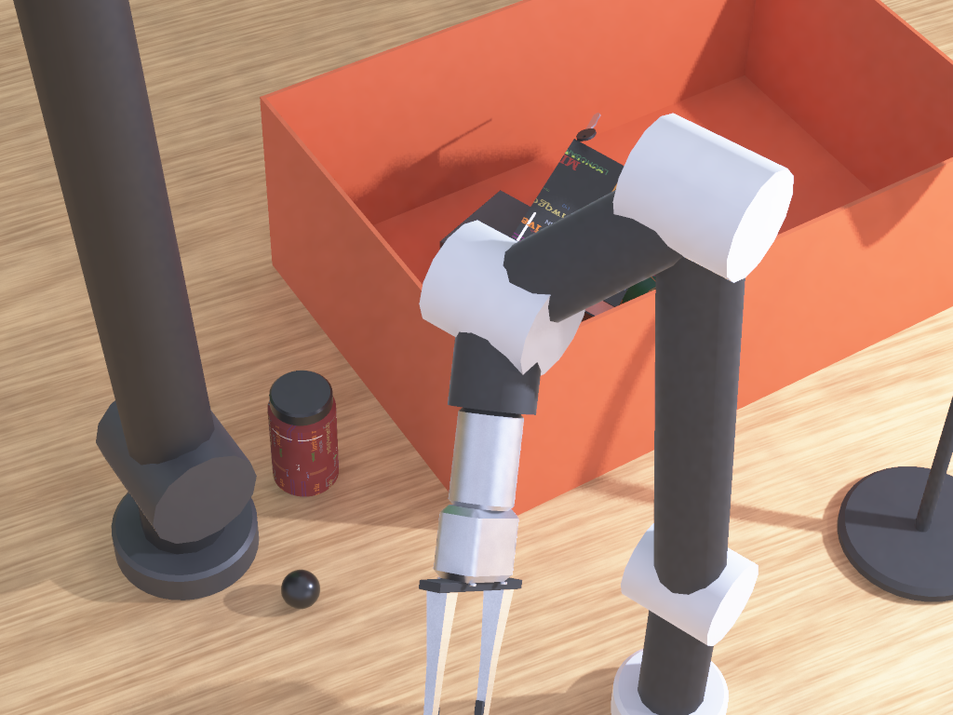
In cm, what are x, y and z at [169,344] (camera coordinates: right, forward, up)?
(-23.7, 155.2, 1.0)

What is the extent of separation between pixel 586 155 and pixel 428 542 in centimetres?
41.8

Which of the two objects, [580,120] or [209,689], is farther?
[580,120]

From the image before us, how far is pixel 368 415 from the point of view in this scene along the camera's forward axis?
6.243ft

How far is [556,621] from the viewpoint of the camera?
1.747 metres

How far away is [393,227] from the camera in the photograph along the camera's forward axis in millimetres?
2074

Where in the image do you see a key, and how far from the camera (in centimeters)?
[589, 129], 195.8 centimeters

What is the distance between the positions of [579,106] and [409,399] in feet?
1.497

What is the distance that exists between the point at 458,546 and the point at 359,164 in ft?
2.721

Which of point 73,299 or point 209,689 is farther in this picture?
point 73,299

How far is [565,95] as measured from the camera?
210.8cm

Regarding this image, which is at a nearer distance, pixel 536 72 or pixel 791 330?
pixel 791 330

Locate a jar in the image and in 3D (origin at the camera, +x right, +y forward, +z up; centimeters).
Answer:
(303,433), at (-15.2, 176.2, -6.7)

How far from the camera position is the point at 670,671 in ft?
5.232

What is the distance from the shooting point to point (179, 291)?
1530mm

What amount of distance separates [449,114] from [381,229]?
141 millimetres

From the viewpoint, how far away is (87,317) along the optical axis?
6.504 ft

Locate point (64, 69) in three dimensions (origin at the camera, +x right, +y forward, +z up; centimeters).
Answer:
(-27.3, 133.0, 19.1)

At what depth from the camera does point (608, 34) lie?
2082mm
